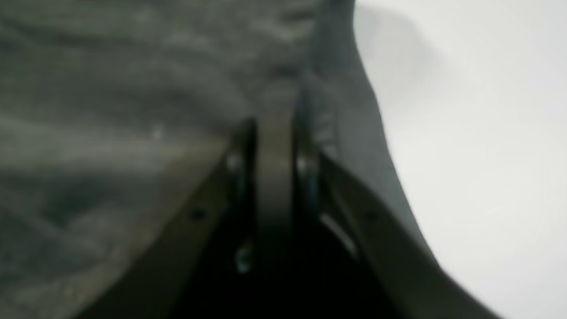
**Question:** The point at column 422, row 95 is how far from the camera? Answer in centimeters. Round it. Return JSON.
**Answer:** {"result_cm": 24}

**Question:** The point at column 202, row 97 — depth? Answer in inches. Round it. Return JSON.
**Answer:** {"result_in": 8}

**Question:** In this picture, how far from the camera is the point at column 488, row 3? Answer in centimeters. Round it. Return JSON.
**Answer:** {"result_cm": 26}

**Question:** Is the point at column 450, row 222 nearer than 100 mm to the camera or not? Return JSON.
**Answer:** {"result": false}

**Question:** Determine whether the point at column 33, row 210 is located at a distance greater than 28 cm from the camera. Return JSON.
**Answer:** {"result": false}

